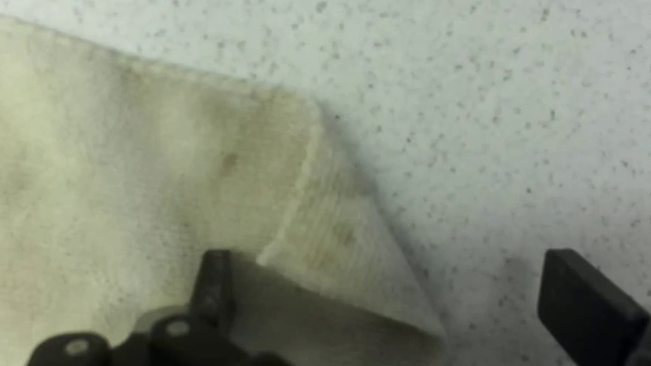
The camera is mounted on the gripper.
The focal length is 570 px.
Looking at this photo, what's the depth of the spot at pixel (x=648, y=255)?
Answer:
17.8 cm.
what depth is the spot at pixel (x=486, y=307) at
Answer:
16.8 cm.
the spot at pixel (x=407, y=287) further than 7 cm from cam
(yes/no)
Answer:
Yes.
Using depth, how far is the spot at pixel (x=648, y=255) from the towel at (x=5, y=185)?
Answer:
18.2 cm.
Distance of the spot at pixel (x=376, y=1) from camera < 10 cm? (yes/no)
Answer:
No.
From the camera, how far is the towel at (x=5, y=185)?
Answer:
14.2 cm.
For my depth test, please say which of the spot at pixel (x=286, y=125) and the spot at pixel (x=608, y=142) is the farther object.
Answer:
The spot at pixel (x=608, y=142).
